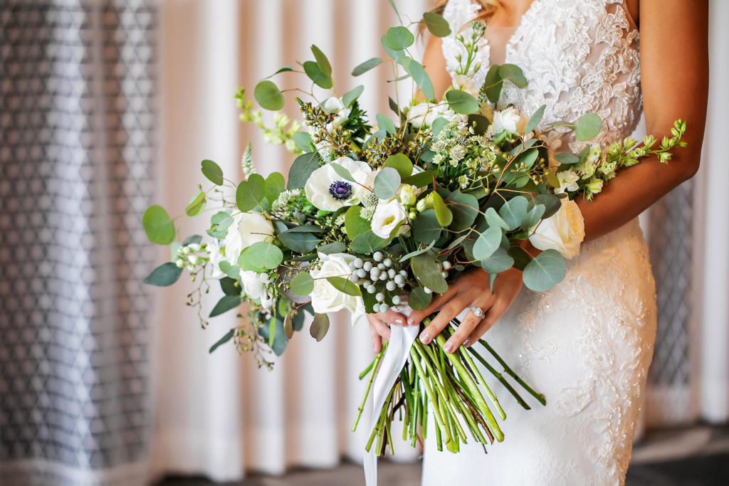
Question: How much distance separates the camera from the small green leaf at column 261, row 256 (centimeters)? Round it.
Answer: The small green leaf at column 261, row 256 sits about 100 cm away.

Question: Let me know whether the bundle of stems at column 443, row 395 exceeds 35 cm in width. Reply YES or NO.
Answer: NO

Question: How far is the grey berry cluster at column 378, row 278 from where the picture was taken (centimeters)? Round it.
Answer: The depth is 97 cm.

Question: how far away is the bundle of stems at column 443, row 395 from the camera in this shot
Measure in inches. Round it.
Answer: Looks like 42 in.

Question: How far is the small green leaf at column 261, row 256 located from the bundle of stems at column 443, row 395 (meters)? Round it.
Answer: Roughly 0.30 m.

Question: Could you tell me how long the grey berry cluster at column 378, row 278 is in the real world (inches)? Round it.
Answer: Somewhere around 3 in.

